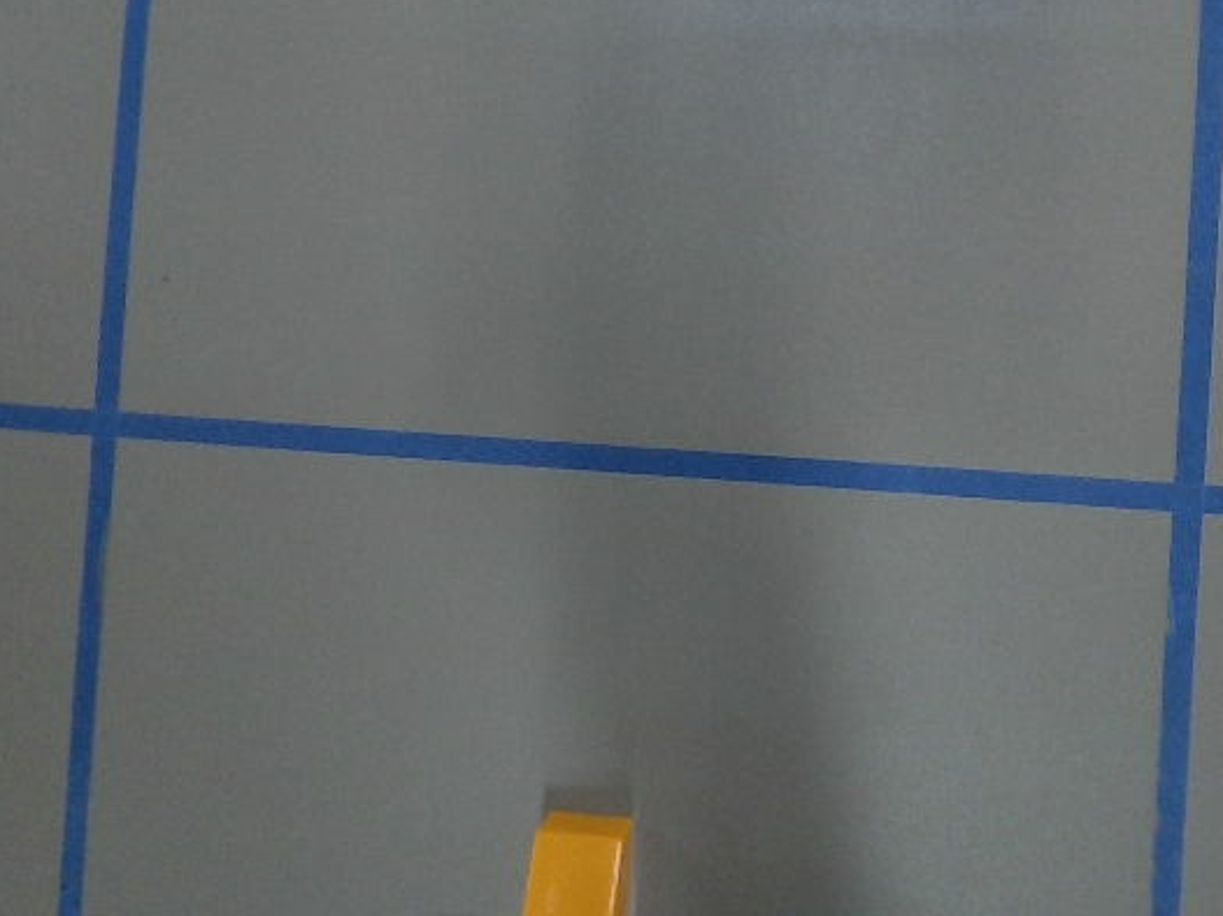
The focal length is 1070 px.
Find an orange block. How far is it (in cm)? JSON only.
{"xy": [577, 863], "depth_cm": 36.3}
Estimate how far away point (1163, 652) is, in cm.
36.8
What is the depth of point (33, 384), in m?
0.42
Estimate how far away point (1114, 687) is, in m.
0.37
